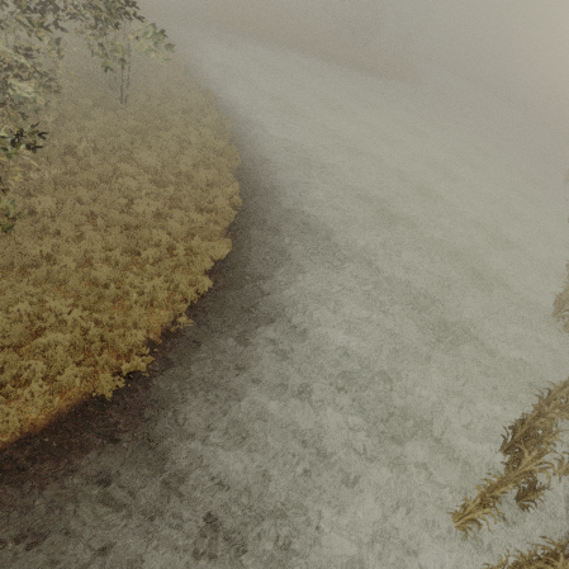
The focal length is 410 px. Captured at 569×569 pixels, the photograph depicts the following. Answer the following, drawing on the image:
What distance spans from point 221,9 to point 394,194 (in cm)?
2875

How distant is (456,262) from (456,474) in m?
10.6

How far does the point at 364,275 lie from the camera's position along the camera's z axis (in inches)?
597

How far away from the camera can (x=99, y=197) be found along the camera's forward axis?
13256 mm

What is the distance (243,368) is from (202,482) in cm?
293

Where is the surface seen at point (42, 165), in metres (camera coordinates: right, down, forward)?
(-7.26, -3.63, 13.15)

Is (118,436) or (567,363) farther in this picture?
(567,363)

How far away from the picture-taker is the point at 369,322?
13.3 m

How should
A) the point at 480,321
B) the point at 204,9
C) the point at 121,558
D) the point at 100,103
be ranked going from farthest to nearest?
the point at 204,9 → the point at 100,103 → the point at 480,321 → the point at 121,558

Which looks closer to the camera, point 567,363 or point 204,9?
point 567,363

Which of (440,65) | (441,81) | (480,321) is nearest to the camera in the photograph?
(480,321)

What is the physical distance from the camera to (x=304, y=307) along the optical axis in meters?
12.9

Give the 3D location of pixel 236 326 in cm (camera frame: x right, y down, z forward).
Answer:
(-128, 116, 1153)

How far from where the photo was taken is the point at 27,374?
8733mm

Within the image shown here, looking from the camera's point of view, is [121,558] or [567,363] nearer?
[121,558]

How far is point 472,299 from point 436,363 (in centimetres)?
481

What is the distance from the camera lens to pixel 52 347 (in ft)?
29.9

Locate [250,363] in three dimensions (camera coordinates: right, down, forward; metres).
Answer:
(-0.84, 2.05, 10.78)

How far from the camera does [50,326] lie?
9950 mm

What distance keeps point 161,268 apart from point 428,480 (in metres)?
9.01

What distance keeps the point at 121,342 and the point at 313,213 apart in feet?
32.9

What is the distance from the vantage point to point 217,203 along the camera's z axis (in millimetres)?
14632
